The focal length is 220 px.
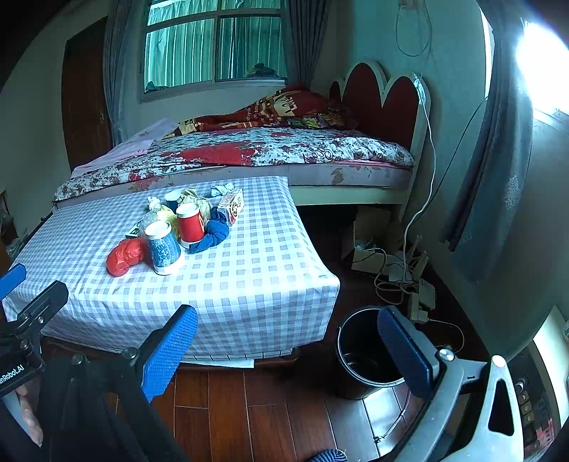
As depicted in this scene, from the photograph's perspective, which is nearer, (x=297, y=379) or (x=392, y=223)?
(x=297, y=379)

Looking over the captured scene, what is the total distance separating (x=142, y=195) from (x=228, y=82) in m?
1.749

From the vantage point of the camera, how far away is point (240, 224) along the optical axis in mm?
512

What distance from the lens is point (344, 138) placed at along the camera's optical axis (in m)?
0.895

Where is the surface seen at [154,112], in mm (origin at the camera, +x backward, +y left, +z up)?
(-1625, 1365, 1360)

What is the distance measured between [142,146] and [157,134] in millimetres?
506

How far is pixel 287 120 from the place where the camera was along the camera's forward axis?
1433 mm

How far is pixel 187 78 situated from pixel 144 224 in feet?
7.076

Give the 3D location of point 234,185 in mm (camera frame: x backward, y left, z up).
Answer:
(-702, 177, 199)

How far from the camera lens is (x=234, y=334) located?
1.353 ft

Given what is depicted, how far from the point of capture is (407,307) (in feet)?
2.701

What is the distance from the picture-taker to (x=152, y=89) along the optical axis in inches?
60.17

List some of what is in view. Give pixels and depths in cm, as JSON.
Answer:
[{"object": "crumpled red plastic bag", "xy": [125, 256], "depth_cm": 35.4}, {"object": "checked cloth", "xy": [256, 284], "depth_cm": 36.1}, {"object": "small carton", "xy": [233, 206], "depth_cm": 50.8}, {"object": "blue cloth", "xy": [213, 233], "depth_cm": 42.9}, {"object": "blue cup", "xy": [163, 247], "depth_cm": 34.7}, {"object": "black bin", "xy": [366, 352], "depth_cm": 64.2}]

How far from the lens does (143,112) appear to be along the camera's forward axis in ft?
5.207

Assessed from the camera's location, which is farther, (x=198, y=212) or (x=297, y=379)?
(x=297, y=379)

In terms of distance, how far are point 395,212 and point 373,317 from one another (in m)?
0.744

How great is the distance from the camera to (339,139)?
2.909 ft

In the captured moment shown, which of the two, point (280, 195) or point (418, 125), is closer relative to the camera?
point (280, 195)
